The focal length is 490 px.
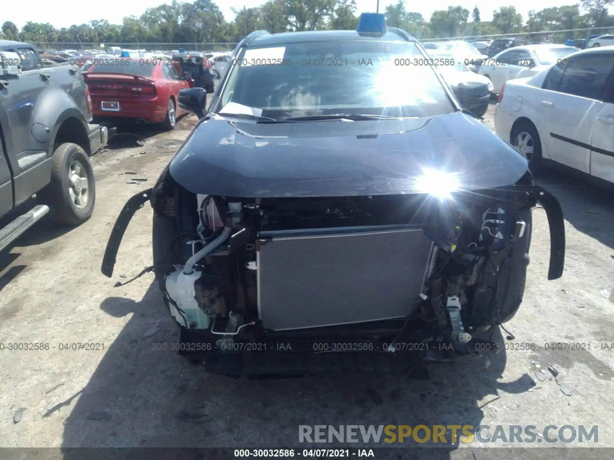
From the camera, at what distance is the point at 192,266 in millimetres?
2250

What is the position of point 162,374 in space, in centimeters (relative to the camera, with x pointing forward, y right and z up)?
(292, -87, -87)

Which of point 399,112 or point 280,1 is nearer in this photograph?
point 399,112

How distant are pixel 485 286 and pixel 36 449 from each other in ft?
7.80

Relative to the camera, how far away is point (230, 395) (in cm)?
276

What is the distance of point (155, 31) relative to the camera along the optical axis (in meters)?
54.7

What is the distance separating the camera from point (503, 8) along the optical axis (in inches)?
2164

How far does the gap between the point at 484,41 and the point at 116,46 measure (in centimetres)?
2513

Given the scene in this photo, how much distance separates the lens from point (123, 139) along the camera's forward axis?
9469mm

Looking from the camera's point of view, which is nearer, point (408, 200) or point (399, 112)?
point (408, 200)

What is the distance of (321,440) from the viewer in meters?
2.48

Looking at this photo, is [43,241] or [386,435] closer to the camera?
[386,435]

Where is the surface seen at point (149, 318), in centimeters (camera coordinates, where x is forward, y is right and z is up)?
(346, -112, -63)

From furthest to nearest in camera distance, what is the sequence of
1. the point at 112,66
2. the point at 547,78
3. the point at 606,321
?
the point at 112,66
the point at 547,78
the point at 606,321

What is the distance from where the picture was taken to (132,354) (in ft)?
10.2

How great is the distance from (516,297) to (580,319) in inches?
48.6

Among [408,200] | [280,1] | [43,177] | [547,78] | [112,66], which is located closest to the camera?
[408,200]

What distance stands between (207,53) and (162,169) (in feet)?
72.2

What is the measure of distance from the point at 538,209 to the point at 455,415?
3796 millimetres

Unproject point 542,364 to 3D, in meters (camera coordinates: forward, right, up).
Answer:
(2.97, 1.44, -0.82)

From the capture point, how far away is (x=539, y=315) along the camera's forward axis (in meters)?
3.45

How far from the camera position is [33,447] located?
2424mm

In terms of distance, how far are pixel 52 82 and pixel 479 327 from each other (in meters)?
4.67
